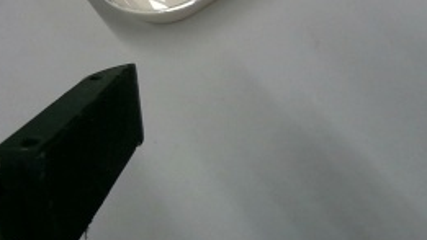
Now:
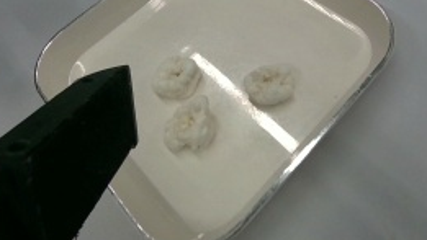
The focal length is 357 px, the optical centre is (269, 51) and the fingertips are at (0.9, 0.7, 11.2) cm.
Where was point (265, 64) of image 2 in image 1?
out of view
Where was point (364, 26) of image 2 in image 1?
out of view
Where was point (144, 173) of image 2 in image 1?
out of view
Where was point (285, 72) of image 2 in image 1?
out of view
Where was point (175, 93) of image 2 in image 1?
out of view
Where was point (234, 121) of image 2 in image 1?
out of view
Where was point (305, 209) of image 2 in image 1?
[248, 14]
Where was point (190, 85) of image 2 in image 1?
out of view
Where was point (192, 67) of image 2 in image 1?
out of view
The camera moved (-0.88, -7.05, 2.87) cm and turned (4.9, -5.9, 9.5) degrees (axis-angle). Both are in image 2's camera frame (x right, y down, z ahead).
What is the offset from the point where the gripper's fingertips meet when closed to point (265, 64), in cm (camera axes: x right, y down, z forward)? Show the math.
In image 1: out of view, so can't triangulate
Depth by eye ≈ 19.0 cm
Right of the camera = (x - centre x) × depth / focal length = (265 - 269) × 19.0 / 357 = -0.2 cm
Down from the camera = (y - centre y) × depth / focal length = (64 - 51) × 19.0 / 357 = 0.7 cm
From the fingertips = (right, down, depth) - fingertips = (-0.2, 0.7, 19.0) - (0.9, 0.7, 11.2) = (-1.1, 0.0, 7.8) cm
Would closing now pinch that exact spot? no
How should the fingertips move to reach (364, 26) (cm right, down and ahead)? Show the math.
In image 1: out of view, so can't triangulate
Depth by eye ≈ 19.0 cm
Right of the camera = (x - centre x) × depth / focal length = (364 - 269) × 19.0 / 357 = 5.1 cm
Down from the camera = (y - centre y) × depth / focal length = (26 - 51) × 19.0 / 357 = -1.3 cm
From the fingertips = (right, down, depth) - fingertips = (5.1, -1.3, 19.0) - (0.9, 0.7, 11.2) = (4.2, -2.0, 7.8) cm
Would closing now pinch that exact spot? no
